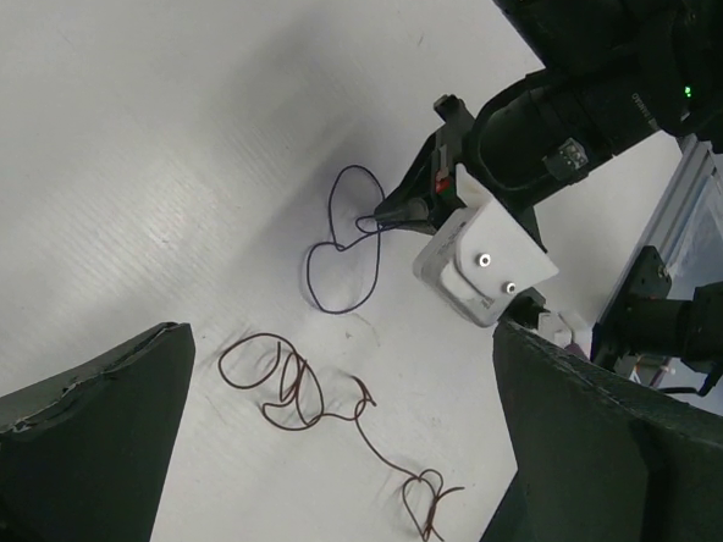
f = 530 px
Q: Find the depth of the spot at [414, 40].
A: 41.6 cm
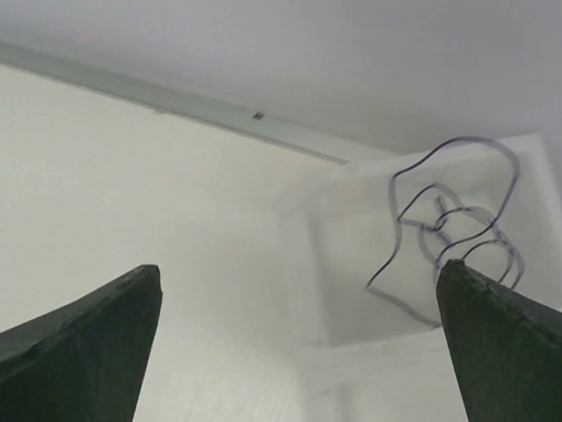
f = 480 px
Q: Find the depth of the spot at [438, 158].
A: 30.5 cm
